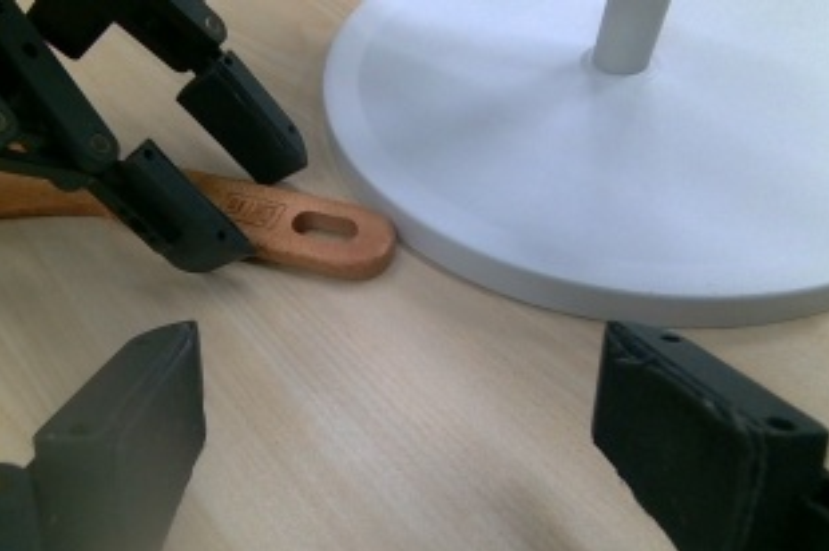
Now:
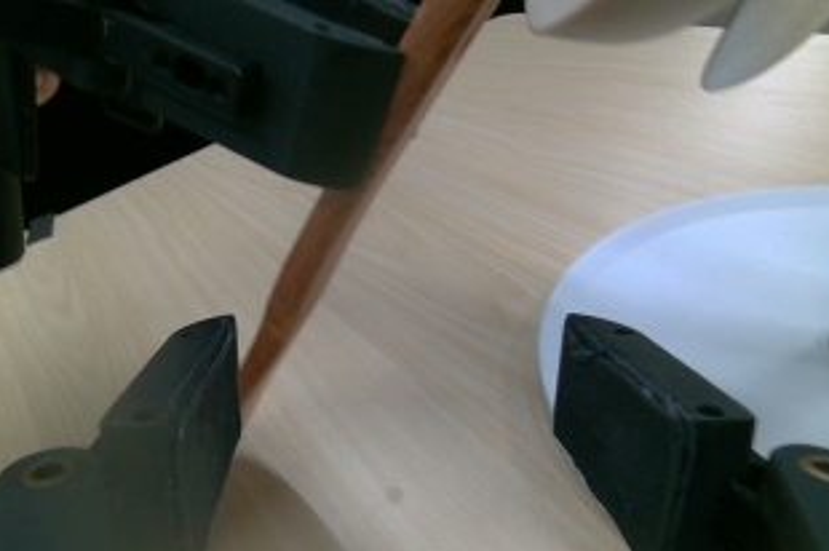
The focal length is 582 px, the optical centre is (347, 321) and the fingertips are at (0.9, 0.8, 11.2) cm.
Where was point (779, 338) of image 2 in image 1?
[552, 55]
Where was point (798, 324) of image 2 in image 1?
[566, 41]
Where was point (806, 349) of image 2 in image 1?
[573, 63]
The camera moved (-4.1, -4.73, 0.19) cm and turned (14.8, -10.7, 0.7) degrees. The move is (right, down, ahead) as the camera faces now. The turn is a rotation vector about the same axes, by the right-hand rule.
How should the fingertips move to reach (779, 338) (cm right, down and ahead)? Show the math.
Match in image 1: (552, 55)
Lens distortion: small
Without the rotation = (552, 55) rotated by (-14.8, 10.7, -0.7) degrees = (659, 204)
Disparity in y = 204 - 338 = -134 px
Pixels from centre = 204 - 321 = -117 px
Depth = (focal length * move down - pixels from centre * move ahead) / disparity = (582 * (-4.73) - (-117) * 0.19) / (-134) = (-2752.86 - (-22.23)) / (-134) = -2730.63 / (-134) = 20.4 cm
Right of the camera: about 15.3 cm
Down from the camera: about 0.6 cm
From the fingertips = (right, down, depth) - fingertips = (15.3, 0.6, 20.4) - (0.9, 0.8, 11.2) = (14.4, -0.2, 9.2) cm
Between the fingers? no
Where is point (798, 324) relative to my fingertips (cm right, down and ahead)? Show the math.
Match in image 1: (566, 41)
Lens distortion: small
Without the rotation = (566, 41) rotated by (-14.8, 10.7, -0.7) degrees = (672, 190)
Disparity in y = 190 - 324 = -134 px
Pixels from centre = 190 - 321 = -131 px
Depth = (focal length * move down - pixels from centre * move ahead) / disparity = (582 * (-4.73) - (-131) * 0.19) / (-134) = (-2752.86 - (-24.89)) / (-134) = -2727.97 / (-134) = 20.4 cm
Right of the camera: about 16.0 cm
Down from the camera: about 0.1 cm
From the fingertips = (right, down, depth) - fingertips = (16.0, 0.1, 20.4) - (0.9, 0.8, 11.2) = (15.1, -0.7, 9.2) cm
Between the fingers? no
